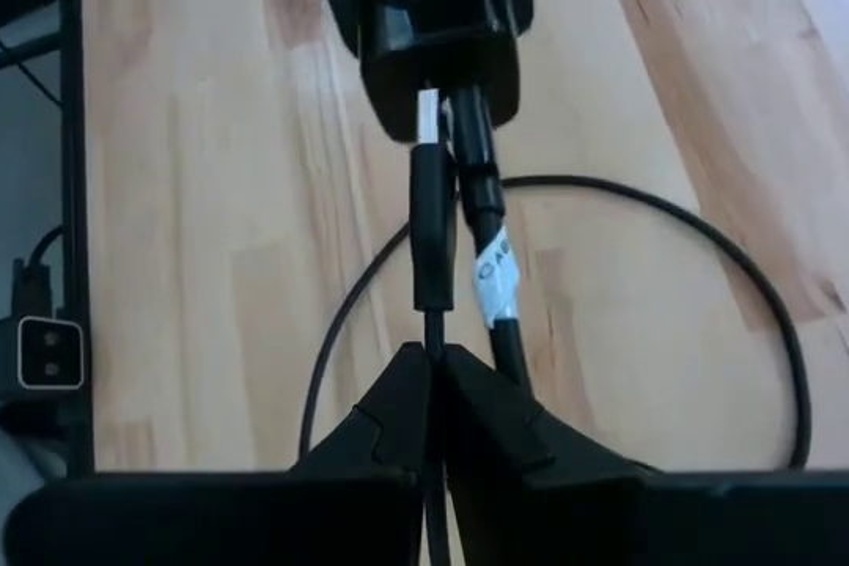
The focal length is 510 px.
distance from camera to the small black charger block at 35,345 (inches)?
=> 11.7 in.
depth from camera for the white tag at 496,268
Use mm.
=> 93 mm.
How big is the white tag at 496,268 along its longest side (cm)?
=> 1.4 cm.
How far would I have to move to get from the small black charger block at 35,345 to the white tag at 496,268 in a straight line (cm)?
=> 31.0 cm.
